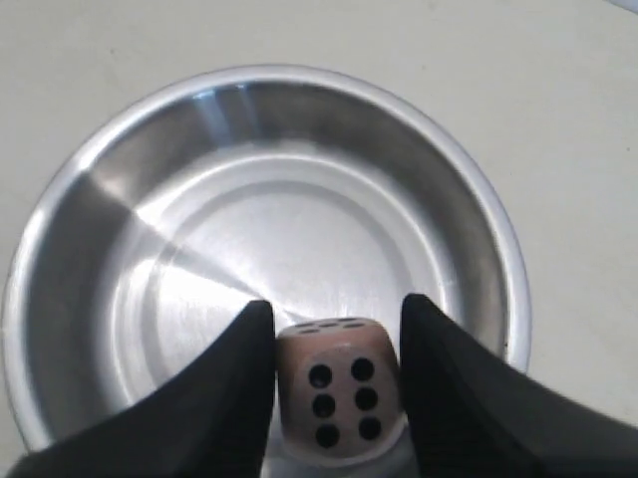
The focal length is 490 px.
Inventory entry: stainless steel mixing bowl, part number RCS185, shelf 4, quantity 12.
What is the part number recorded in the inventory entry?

RCS185

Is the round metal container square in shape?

No, it is round.

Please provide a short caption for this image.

Gripper with a die at a metal bowl

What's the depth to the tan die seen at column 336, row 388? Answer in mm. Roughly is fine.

109 mm

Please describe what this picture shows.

A dark two-fingered gripper is positioned around a light brownish die with black dots, above a shiny round metal bowl on a pale surface.

